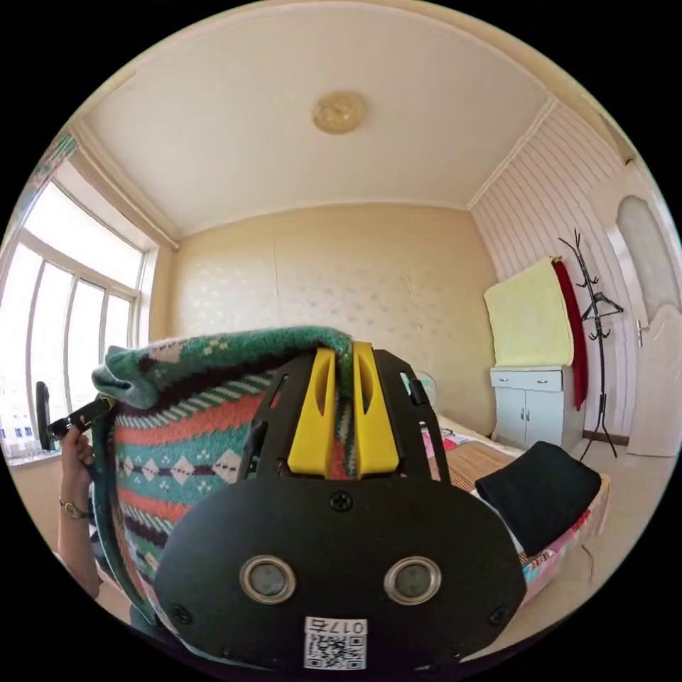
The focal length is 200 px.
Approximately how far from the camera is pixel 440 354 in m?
1.926

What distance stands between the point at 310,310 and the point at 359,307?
1.541 ft

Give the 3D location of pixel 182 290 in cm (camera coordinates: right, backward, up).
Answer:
(-191.0, -185.9, 69.7)

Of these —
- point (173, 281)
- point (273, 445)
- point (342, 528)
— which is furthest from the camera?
point (173, 281)

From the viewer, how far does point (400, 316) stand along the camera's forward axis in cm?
192.0

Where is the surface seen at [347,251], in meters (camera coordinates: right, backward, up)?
(0.057, -1.944, 1.024)

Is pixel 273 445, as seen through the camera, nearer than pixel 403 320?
Yes

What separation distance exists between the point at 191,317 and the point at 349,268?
5.968ft

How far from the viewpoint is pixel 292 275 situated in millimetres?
1900

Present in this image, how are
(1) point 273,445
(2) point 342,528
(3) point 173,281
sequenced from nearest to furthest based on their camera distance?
(2) point 342,528, (1) point 273,445, (3) point 173,281

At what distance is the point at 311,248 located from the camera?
1931 millimetres

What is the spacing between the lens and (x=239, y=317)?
1.846 meters

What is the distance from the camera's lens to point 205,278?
188.2 centimetres

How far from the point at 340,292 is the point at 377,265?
499mm

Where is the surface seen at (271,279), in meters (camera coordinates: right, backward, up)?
(-0.724, -1.891, 0.715)

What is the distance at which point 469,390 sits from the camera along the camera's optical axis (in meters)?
1.917

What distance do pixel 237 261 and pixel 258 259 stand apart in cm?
25.3

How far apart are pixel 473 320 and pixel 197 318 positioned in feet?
10.153

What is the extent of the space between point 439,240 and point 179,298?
124.45 inches

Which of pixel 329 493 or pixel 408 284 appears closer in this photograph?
pixel 329 493

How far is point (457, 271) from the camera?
1.987 metres

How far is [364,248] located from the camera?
195.4cm

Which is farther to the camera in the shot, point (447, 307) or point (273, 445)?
point (447, 307)
